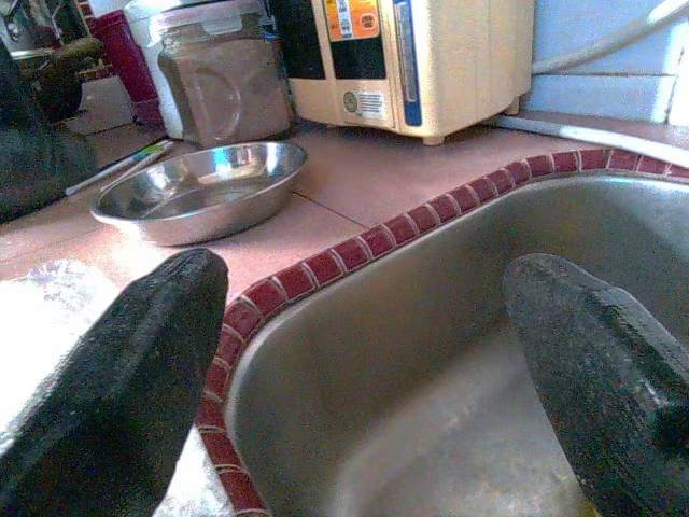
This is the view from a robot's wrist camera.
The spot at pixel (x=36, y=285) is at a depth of 16 cm.
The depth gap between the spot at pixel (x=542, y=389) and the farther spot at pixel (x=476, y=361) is 25 cm.
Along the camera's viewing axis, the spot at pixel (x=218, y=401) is 18 cm out.
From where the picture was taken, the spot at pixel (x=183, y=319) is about 8 cm away.
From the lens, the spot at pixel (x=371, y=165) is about 37 cm away.
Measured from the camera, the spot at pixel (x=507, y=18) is 35 cm away.
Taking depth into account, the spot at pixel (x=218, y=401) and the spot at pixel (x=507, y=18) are 35 cm apart.
